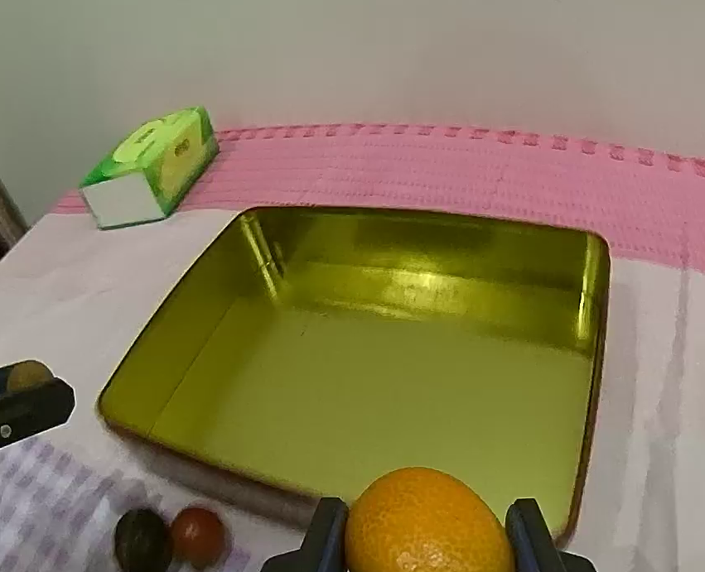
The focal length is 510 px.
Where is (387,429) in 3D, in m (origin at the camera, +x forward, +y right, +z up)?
(0.249, 0.017, -0.072)

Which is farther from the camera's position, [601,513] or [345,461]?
[345,461]

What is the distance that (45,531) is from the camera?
9.70 inches

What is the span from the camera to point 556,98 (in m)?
0.407

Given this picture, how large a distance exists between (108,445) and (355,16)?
1.367ft

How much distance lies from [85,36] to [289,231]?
0.535 meters

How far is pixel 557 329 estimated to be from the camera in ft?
0.886

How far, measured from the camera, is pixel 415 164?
0.437m

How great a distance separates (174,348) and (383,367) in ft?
0.423

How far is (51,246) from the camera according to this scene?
1.715 feet

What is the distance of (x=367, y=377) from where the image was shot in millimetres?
276

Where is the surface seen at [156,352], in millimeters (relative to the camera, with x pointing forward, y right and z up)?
(285, -116, -35)

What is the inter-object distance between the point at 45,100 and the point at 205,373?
2.369 feet

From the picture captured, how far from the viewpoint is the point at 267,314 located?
337 millimetres

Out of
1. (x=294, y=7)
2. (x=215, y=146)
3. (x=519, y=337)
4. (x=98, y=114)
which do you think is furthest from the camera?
(x=98, y=114)

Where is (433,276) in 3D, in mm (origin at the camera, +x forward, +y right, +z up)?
(321, 51, 7)

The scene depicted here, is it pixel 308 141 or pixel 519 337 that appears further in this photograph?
pixel 308 141

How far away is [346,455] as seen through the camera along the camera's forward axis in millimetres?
243

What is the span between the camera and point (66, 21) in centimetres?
58.5

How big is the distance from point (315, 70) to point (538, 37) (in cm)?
22.9

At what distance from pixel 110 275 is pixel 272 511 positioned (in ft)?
1.009

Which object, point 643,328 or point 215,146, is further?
point 215,146

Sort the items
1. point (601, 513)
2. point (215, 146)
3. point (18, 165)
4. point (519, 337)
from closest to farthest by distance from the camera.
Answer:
point (601, 513) → point (519, 337) → point (215, 146) → point (18, 165)
